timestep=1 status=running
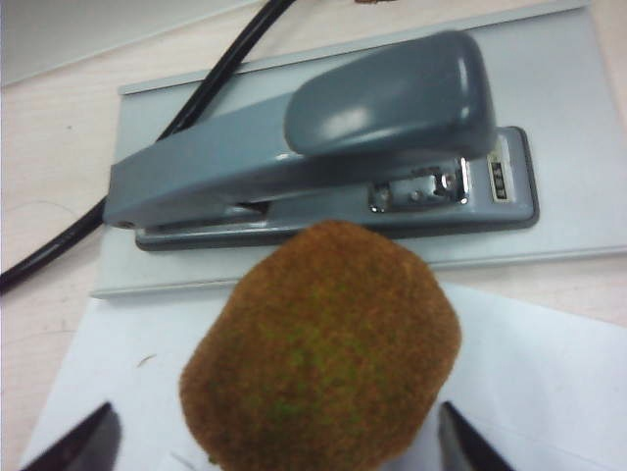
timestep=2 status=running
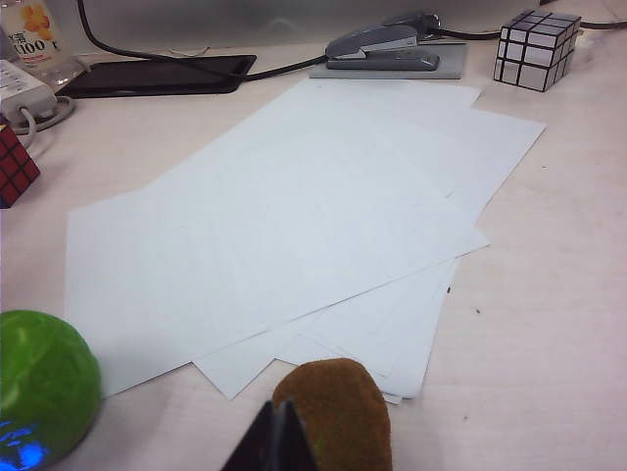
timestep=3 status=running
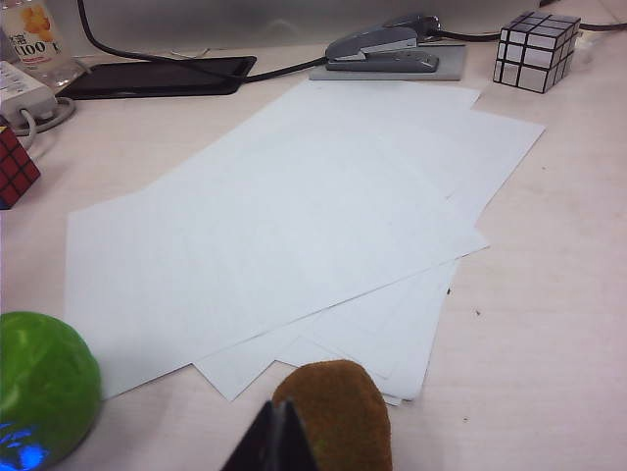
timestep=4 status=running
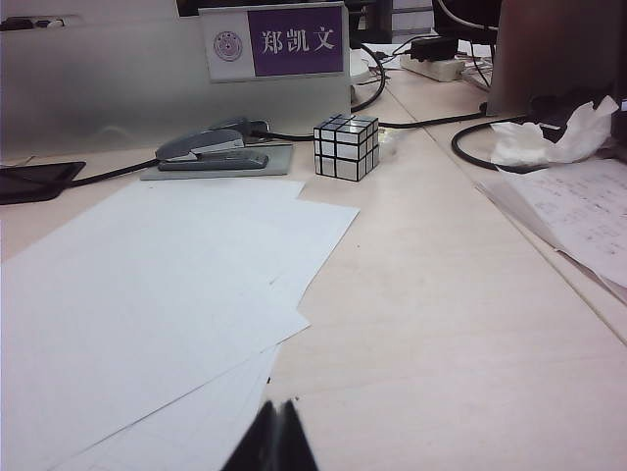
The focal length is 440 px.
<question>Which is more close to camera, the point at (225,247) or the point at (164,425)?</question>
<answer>The nearer one is the point at (164,425).</answer>
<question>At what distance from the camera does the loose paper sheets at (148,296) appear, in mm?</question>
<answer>Close to 354 mm.</answer>
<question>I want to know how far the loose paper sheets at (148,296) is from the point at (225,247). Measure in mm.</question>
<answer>About 81 mm.</answer>
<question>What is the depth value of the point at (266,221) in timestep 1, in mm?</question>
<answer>The depth is 146 mm.</answer>
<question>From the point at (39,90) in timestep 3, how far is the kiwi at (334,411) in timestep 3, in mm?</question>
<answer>Roughly 537 mm in a straight line.</answer>
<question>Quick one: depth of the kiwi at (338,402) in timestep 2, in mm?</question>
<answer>The kiwi at (338,402) in timestep 2 sits about 195 mm away.</answer>
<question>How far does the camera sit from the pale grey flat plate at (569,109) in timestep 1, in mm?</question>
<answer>Looks like 142 mm.</answer>
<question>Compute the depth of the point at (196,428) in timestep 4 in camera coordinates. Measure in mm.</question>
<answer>Estimated at 252 mm.</answer>
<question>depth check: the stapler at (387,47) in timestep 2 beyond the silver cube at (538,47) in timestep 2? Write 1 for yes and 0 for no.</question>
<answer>1</answer>
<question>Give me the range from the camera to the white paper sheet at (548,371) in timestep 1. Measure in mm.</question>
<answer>About 125 mm.</answer>
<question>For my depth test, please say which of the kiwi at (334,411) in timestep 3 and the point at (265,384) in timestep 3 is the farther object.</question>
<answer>Farther: the point at (265,384) in timestep 3</answer>
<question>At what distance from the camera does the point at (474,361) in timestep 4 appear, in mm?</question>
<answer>Estimated at 281 mm.</answer>
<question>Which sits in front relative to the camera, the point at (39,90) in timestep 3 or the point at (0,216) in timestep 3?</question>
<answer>Looks like the point at (0,216) in timestep 3.</answer>
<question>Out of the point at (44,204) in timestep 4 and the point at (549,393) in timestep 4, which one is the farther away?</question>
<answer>The more distant is the point at (44,204) in timestep 4.</answer>
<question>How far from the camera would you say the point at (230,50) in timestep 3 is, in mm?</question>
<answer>The point at (230,50) in timestep 3 sits about 671 mm away.</answer>
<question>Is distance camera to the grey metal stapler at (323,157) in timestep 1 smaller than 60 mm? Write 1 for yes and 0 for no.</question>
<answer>0</answer>
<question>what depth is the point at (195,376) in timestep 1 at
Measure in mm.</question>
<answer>Maybe 100 mm.</answer>
